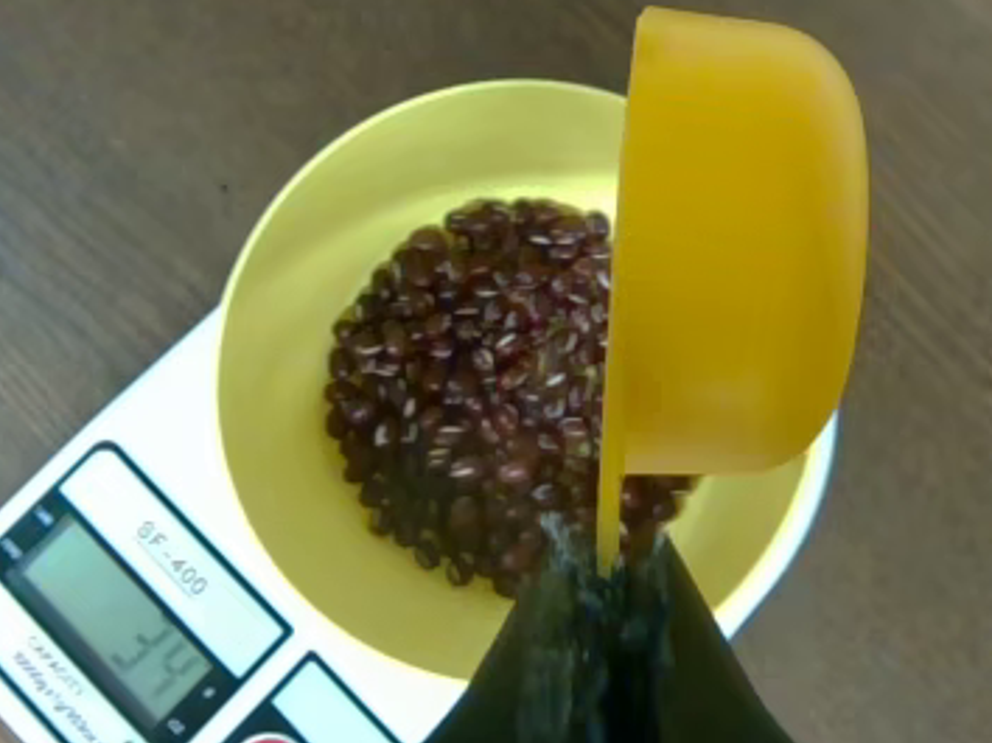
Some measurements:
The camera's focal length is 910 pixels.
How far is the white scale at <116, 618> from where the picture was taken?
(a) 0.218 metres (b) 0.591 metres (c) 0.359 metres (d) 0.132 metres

a

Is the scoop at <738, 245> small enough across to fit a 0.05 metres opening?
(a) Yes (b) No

a

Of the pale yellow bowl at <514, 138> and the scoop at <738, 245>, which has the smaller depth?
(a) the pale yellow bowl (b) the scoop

b

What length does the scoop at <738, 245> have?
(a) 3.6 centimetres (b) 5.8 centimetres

b

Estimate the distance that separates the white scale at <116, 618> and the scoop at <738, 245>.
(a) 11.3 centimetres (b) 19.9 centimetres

b

